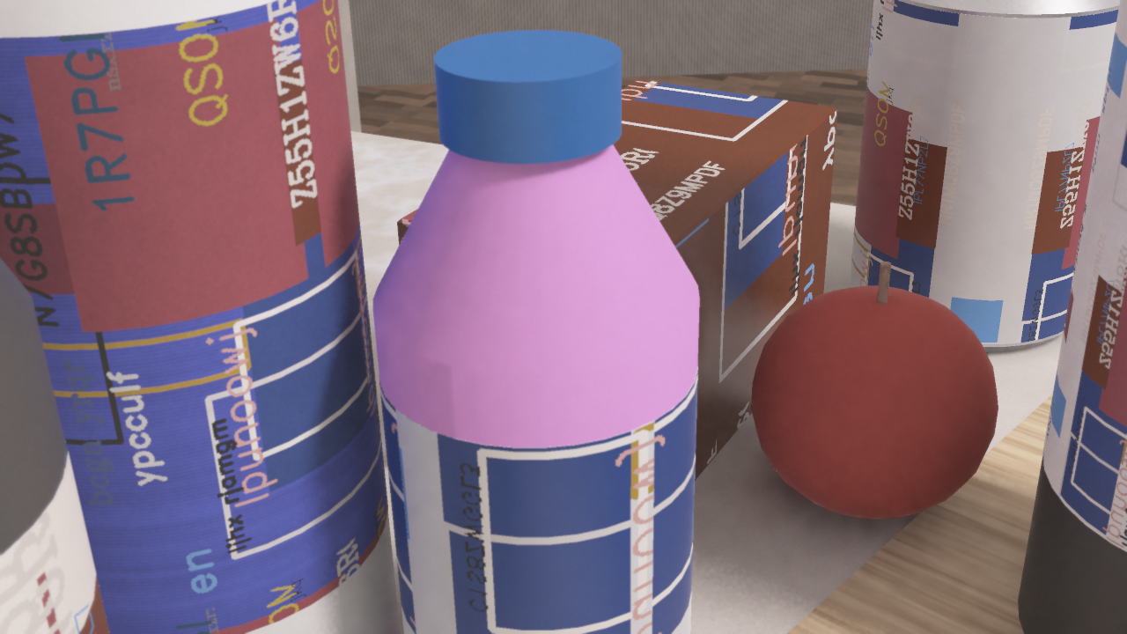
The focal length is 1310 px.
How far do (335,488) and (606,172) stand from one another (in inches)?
3.09

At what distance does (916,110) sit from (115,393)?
0.833ft

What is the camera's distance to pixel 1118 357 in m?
0.242

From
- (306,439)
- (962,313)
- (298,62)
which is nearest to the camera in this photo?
(298,62)

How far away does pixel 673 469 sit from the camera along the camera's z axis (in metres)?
0.226

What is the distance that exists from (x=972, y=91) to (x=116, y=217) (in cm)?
25.4

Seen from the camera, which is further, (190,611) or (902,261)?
(902,261)

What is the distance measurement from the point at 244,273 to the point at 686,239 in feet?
0.411

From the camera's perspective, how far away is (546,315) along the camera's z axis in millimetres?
204

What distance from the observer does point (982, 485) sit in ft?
1.120

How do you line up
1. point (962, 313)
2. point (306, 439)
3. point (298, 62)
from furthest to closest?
1. point (962, 313)
2. point (306, 439)
3. point (298, 62)

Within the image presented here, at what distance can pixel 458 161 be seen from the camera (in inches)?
8.30

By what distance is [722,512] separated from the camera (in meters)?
0.334

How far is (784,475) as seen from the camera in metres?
0.321

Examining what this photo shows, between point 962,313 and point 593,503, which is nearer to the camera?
point 593,503

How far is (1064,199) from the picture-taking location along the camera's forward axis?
0.381m

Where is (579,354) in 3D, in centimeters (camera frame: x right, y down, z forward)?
(0.3, 0.6, 20.5)

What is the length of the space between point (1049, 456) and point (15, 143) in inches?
8.11

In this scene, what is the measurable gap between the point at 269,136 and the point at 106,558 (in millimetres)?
79

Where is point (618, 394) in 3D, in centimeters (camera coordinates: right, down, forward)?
(0.9, 1.2, 20.9)

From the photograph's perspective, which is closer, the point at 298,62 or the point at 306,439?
the point at 298,62

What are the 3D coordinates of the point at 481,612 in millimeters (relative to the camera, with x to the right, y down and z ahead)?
(-14, 51, 228)

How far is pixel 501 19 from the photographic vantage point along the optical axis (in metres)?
3.687
